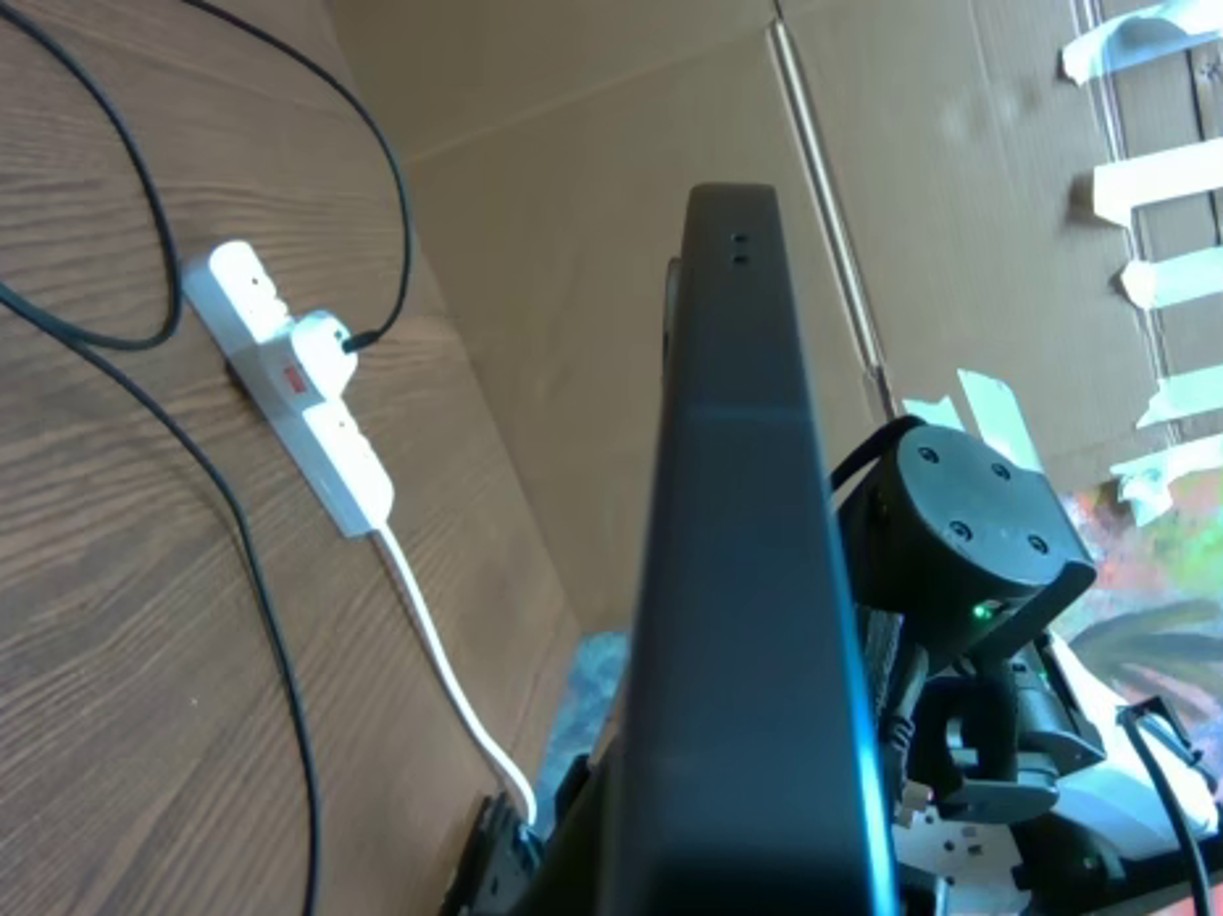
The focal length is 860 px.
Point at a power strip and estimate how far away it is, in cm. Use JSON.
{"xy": [290, 364], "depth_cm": 51.8}
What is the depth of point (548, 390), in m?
1.003
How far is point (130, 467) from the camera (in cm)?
41.8
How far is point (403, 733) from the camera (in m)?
0.587
